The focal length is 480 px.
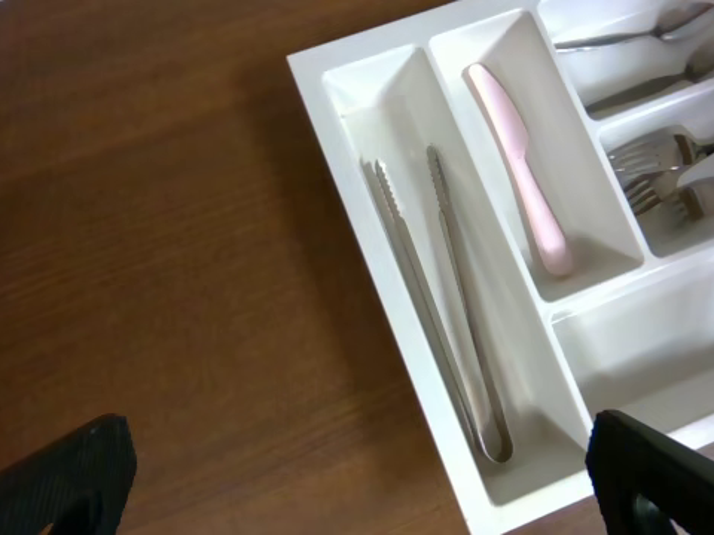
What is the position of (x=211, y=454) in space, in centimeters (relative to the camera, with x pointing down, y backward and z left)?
(13.0, -33.7, 10.1)

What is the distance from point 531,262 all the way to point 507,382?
0.090m

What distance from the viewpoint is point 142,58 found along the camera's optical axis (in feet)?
1.247

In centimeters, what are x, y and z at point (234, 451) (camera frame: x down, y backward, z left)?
(12.8, -33.7, 8.6)

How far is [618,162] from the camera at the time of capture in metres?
0.368

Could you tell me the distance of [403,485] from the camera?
13.22 inches

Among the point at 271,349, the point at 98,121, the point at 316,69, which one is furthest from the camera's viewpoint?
the point at 98,121

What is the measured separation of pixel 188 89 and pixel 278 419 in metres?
0.260

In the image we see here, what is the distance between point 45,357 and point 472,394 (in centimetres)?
30.5

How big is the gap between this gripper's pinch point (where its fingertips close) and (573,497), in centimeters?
25.4

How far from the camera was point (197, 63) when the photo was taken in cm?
38.0

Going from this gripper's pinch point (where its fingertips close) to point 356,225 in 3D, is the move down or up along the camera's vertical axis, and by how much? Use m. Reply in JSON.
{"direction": "up", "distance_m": 0.061}

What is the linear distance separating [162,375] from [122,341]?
0.038m

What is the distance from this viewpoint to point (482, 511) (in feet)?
0.940

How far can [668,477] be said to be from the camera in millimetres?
71

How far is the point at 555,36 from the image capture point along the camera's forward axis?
14.99 inches

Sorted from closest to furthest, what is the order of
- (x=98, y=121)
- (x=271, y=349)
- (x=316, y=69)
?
(x=316, y=69) < (x=271, y=349) < (x=98, y=121)

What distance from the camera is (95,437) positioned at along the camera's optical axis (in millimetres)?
84

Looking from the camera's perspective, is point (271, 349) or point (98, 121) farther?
point (98, 121)

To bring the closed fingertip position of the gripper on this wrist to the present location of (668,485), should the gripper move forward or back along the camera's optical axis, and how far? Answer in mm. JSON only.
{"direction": "back", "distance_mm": 24}

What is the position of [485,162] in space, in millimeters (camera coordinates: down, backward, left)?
(-81, -370, -99)

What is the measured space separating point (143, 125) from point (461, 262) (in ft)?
0.864

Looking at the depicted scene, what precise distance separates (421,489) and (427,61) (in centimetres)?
29.9

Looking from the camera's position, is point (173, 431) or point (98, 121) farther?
point (98, 121)

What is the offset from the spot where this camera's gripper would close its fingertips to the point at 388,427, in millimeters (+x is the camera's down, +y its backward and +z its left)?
(79, -246, -22)

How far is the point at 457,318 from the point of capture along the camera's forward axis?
0.349m

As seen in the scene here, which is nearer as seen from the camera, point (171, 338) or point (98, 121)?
point (171, 338)
